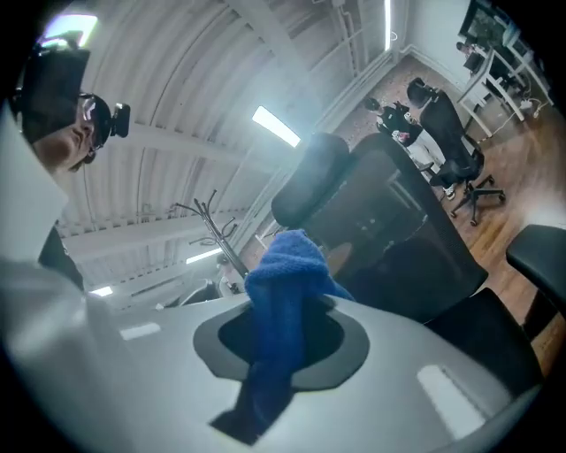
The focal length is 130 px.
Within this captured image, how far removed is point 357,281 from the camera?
33.1 centimetres

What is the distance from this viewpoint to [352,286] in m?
0.339

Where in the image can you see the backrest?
(398, 231)

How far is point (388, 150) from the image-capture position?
0.886 ft

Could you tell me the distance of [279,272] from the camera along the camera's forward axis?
0.266 ft

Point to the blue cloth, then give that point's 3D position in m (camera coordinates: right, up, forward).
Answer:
[283, 301], at (0.000, -0.049, 0.079)
